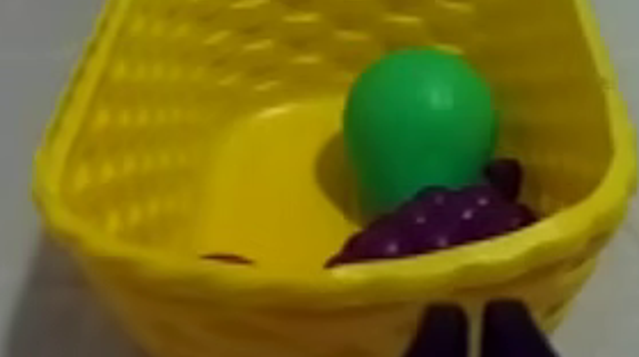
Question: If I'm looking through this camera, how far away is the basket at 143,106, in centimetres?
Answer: 36.9 centimeters

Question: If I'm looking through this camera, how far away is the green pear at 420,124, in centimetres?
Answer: 35.6 centimeters

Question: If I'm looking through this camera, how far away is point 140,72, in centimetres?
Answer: 36.8 centimeters

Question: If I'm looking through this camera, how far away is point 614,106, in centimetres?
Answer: 27.6 centimeters

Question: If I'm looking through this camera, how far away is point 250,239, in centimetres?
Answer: 38.8 centimeters

